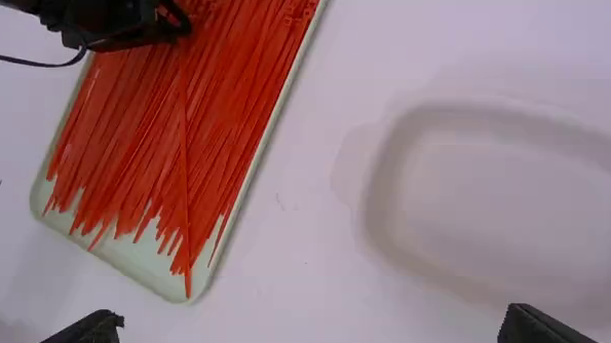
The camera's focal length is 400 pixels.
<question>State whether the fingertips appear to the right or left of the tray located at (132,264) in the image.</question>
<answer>right</answer>
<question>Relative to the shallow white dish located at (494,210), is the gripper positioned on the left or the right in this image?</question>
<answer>left</answer>
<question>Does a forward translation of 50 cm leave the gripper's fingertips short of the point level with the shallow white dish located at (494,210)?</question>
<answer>no</answer>
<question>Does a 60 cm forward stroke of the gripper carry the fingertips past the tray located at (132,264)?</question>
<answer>yes</answer>
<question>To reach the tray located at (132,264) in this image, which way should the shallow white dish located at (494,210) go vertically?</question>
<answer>down</answer>
